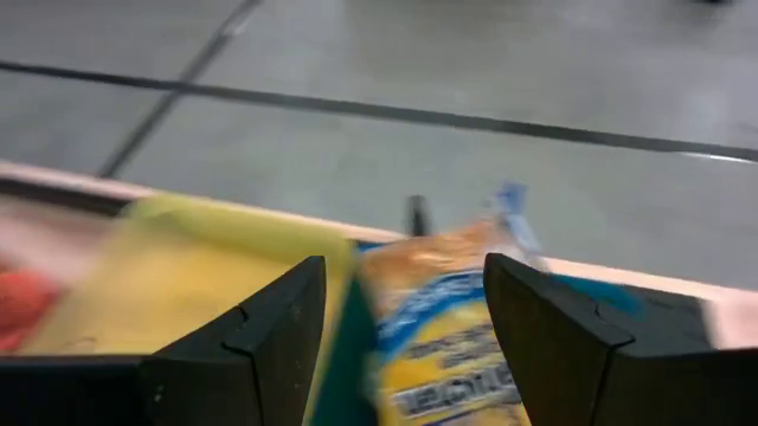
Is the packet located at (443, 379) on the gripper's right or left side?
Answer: right
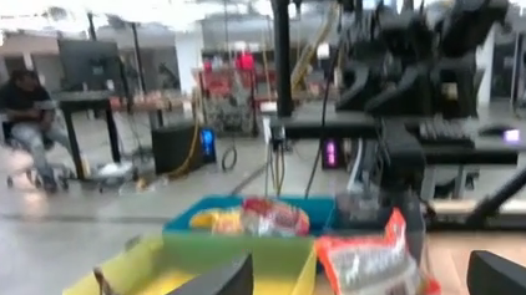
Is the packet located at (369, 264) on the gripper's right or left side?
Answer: right
